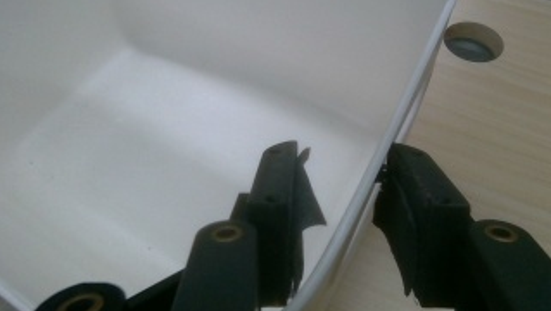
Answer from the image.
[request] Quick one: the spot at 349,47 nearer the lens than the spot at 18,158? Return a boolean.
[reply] true
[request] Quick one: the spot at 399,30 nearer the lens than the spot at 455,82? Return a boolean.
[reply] true
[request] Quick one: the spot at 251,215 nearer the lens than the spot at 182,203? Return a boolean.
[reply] true
